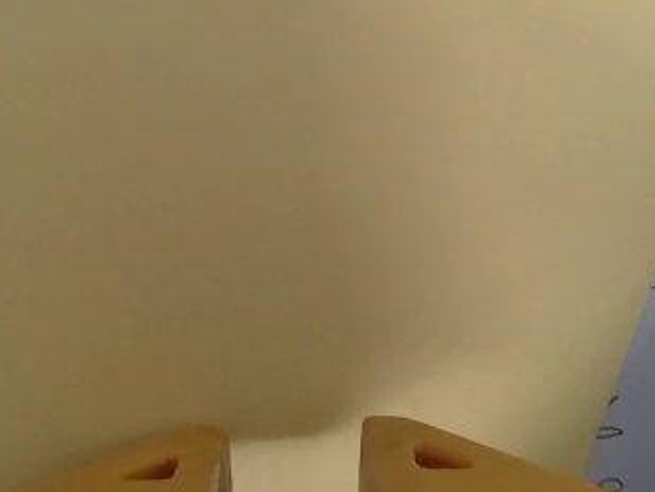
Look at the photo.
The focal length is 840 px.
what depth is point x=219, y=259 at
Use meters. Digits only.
0.091

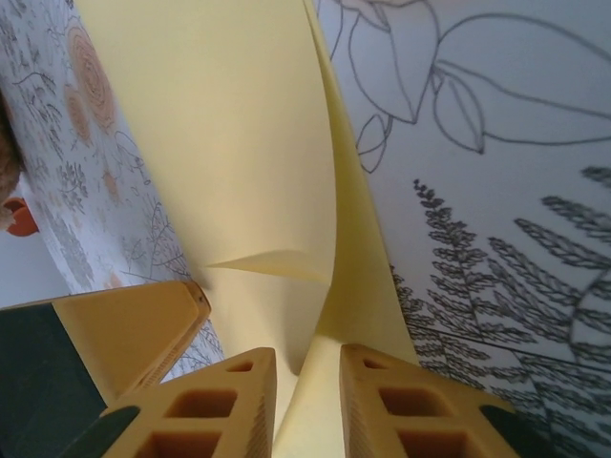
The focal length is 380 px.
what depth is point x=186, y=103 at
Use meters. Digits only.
0.103

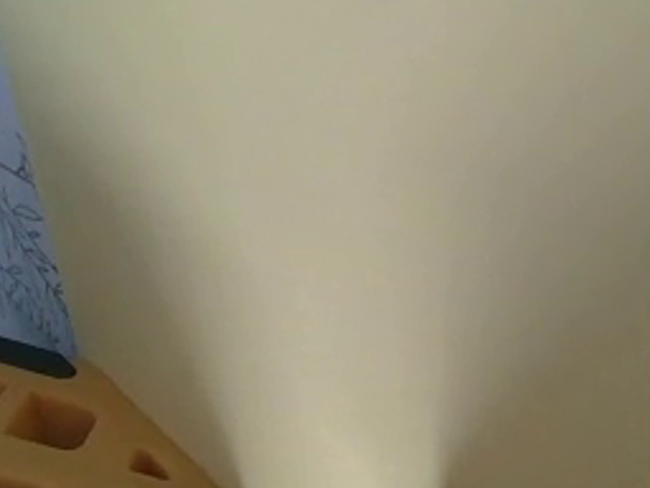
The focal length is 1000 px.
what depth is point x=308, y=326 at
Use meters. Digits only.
0.102

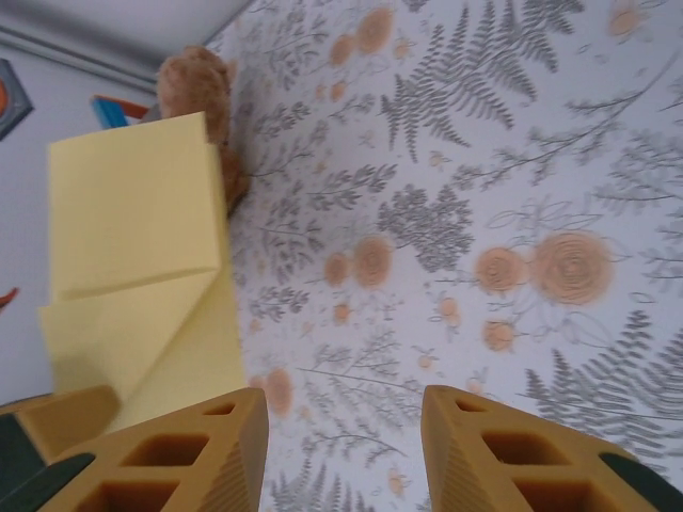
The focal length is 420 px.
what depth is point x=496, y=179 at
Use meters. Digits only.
0.261

